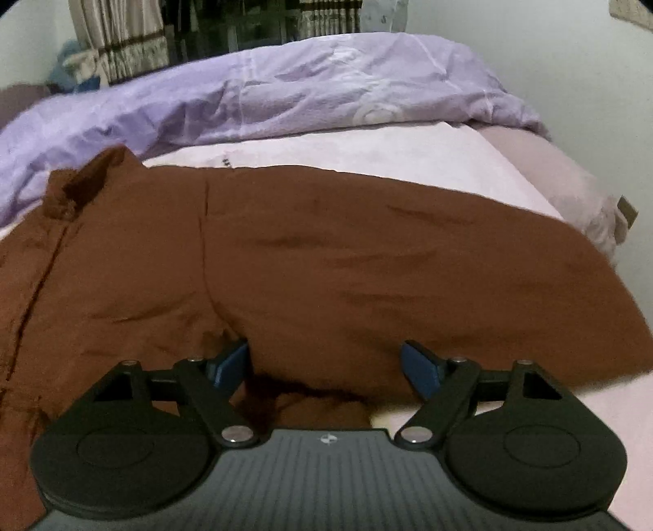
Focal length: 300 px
Q: Report the depth value at pixel (180, 317). A rough figure will do.
A: 0.17 m.
Q: How far is pixel (180, 317) from pixel (390, 412)? A rough figure will do.
A: 0.13 m.
Q: How far does the camera sit from pixel (135, 137)? A rough figure will do.
A: 0.38 m.
Q: At what distance from the camera does pixel (247, 208) appear? A rough figure will do.
A: 0.23 m.
Q: Looking at this photo, what's the depth of pixel (390, 412)? A rough figure will do.
A: 0.13 m.
